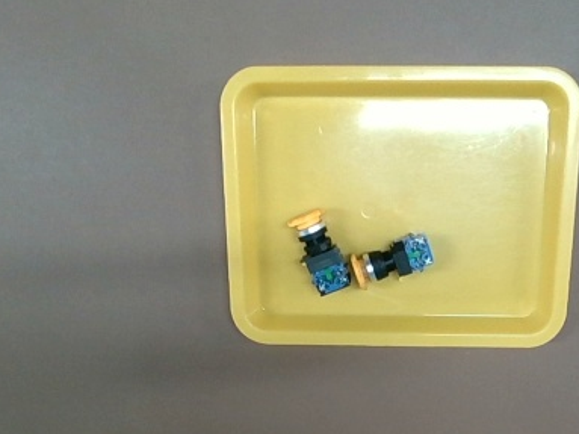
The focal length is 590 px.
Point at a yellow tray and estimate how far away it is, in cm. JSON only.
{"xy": [455, 155], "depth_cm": 56.6}
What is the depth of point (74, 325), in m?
0.623
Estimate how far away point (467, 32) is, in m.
0.539
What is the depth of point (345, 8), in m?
0.538
